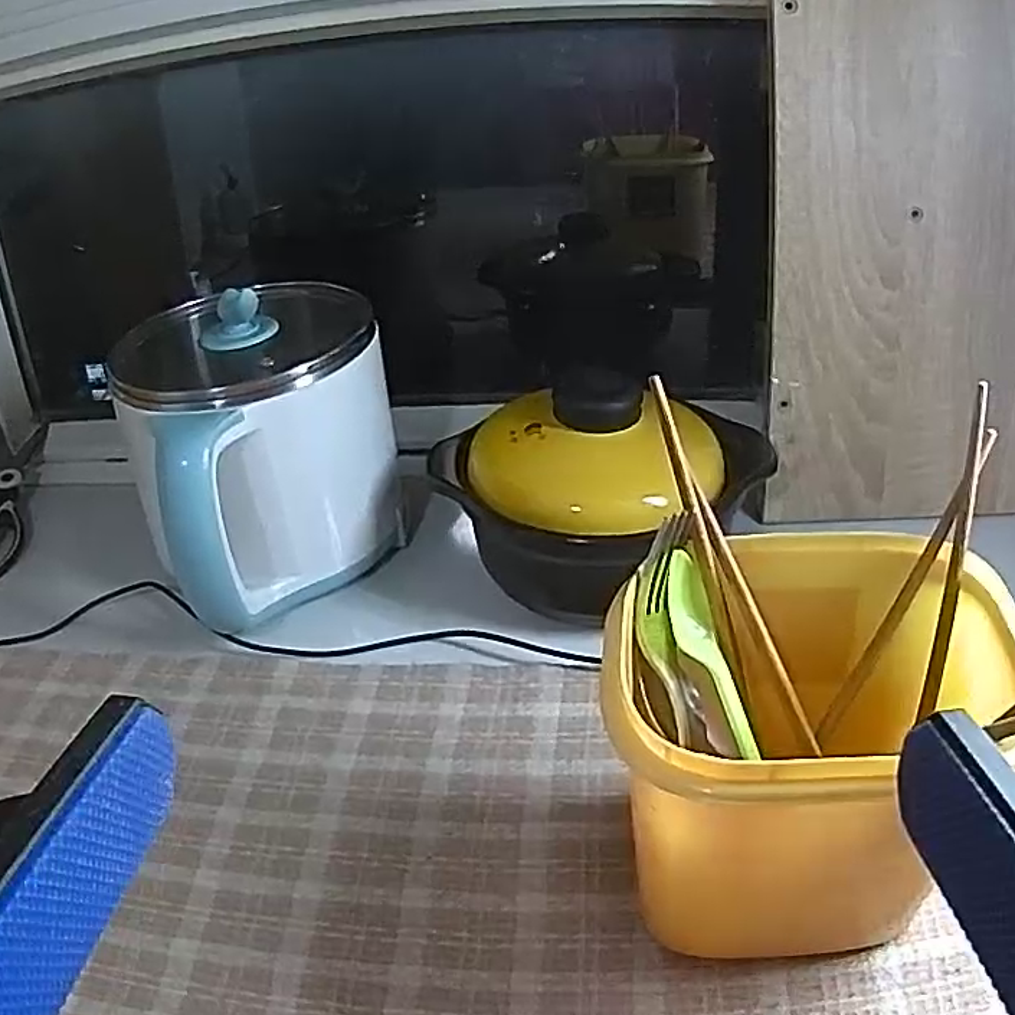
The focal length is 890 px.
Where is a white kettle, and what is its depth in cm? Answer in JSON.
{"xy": [258, 474], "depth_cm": 46.2}
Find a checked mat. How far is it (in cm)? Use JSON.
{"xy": [380, 935], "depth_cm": 32.9}
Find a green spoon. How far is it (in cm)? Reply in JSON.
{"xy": [697, 632], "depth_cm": 31.4}
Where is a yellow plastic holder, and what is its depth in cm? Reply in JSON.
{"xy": [791, 819], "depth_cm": 24.1}
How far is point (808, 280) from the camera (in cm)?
50.5
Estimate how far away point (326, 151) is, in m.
0.588
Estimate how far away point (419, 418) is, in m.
0.676
